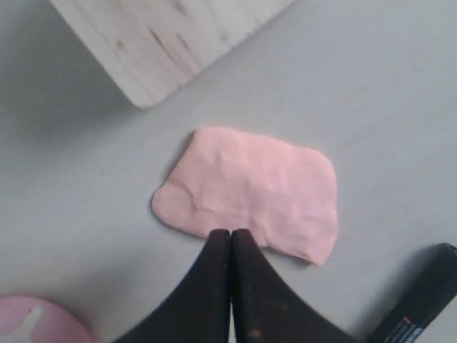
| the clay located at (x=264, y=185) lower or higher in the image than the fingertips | higher |
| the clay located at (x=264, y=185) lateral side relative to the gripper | right |
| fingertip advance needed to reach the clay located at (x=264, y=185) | 1.3 inches |
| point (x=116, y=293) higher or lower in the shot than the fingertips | lower |
